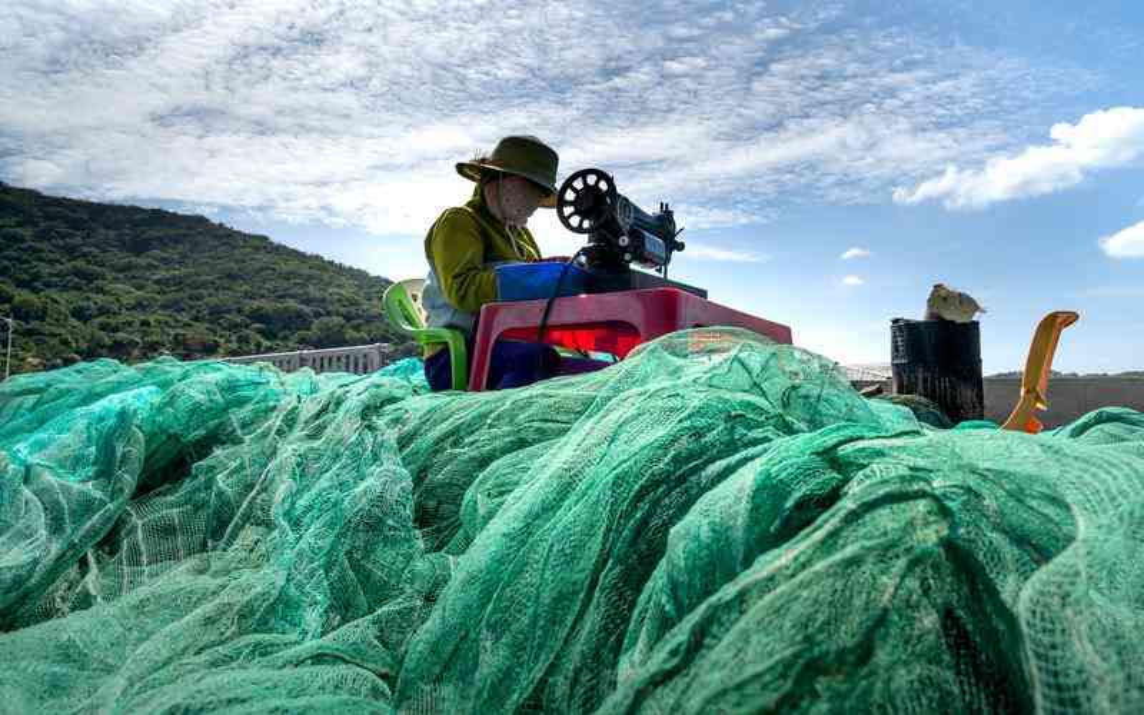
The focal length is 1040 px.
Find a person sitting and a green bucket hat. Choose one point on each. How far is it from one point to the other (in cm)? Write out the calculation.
Person sitting: pixel (485, 250), depth ~ 371.1 cm
Green bucket hat: pixel (518, 165), depth ~ 366.5 cm
Gap across the image ~ 32.1 cm
Depth gap = 371.1 - 366.5 = 4.6 cm
Straight-line distance = sqrt(gap across the image**2 + depth gap**2) = sqrt(32.1**2 + 4.6**2) = 32.4 cm
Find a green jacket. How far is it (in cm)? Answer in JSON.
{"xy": [468, 262], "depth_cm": 352.0}
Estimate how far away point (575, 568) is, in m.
1.71
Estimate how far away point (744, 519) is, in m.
1.61
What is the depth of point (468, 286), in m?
3.47
